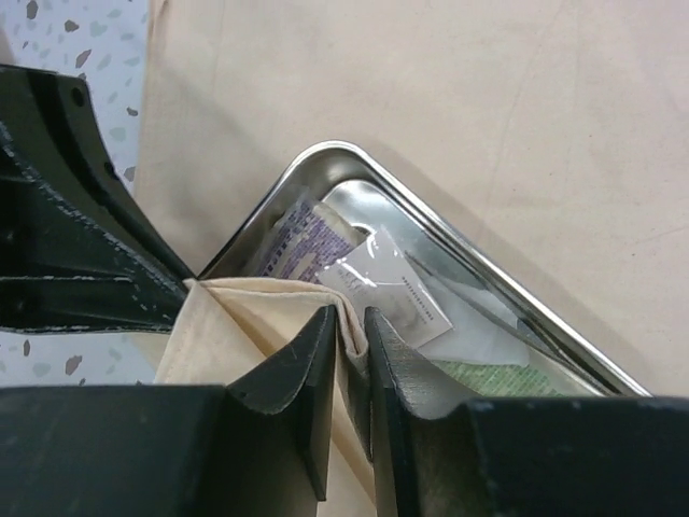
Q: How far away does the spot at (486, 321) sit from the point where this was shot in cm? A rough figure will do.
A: 23 cm.
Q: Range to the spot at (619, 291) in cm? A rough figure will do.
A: 22 cm.
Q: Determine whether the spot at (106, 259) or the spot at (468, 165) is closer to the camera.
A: The spot at (106, 259).
